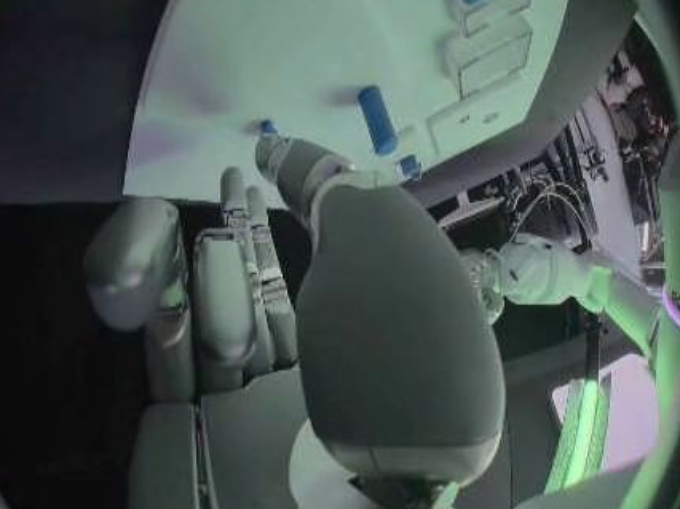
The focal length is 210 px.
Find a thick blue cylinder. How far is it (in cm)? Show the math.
Position in the image: (383, 138)
Edge pixels: (367, 89), (389, 154)
Size in the image = sqrt((389 - 367)^2 + (154 - 89)^2) = 69 px
Real size ≈ 3.9 cm
Distance from the camera = focal length * real size / size in the image = 210 * 3.9 / 69 = 11.9 cm
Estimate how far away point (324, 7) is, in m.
0.084
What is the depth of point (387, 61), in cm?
12.3
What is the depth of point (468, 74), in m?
0.115
